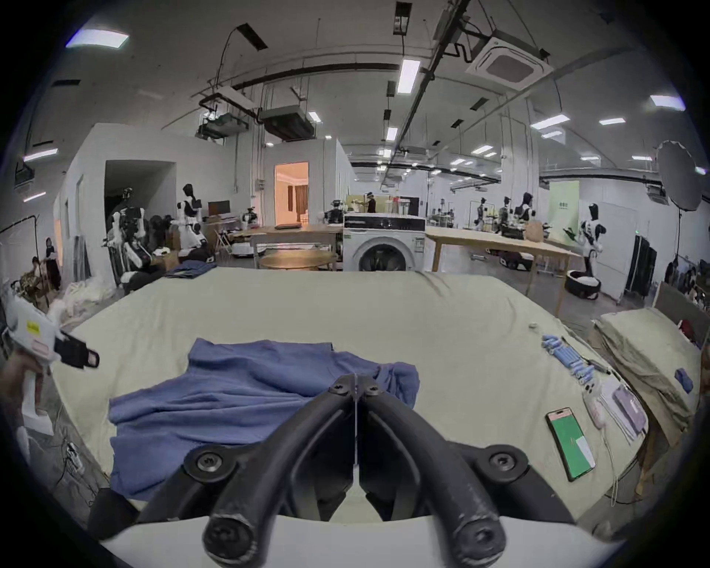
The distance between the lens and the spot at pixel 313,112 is 6.37 m.
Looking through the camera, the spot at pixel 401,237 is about 1.42 m away.
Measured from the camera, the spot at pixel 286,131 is 4.47 m away.
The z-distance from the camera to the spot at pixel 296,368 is 0.39 m.
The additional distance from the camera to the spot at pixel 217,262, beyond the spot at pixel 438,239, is 2.10 m.
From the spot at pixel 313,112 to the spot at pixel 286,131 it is 3.29 m.
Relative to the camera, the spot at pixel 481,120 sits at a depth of 4.57 m.
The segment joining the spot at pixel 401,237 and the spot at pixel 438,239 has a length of 0.27 m.
